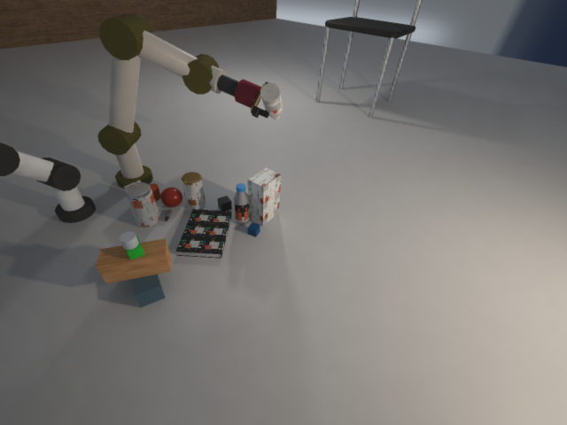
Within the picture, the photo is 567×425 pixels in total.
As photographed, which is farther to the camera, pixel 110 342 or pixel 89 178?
pixel 89 178

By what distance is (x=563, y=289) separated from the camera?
0.83 meters

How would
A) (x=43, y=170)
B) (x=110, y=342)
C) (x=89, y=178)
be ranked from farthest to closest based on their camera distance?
(x=89, y=178) → (x=43, y=170) → (x=110, y=342)

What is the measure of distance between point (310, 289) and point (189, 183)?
0.51m

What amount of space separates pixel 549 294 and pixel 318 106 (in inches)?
58.82

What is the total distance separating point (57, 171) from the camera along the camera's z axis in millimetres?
797

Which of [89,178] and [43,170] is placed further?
[89,178]

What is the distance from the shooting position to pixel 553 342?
70.5cm

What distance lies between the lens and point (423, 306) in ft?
2.48

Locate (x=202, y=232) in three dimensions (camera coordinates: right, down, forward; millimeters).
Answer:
(-258, 63, 887)

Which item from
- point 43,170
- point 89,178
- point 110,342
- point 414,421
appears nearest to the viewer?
point 414,421

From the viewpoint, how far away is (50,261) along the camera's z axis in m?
0.79

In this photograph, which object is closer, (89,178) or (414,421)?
(414,421)

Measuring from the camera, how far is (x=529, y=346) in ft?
2.27

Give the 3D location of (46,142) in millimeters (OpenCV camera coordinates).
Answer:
(-1078, -316, 1270)

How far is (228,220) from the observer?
93.8 cm

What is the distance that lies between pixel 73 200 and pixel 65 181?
0.08 meters

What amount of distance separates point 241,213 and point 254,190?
0.307 feet

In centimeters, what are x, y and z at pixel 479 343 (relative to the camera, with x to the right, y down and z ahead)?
(48.4, 32.5, 68.9)

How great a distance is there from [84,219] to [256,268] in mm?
599

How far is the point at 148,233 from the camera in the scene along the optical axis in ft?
2.93

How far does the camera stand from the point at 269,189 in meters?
0.88

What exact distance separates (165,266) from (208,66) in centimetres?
61.6
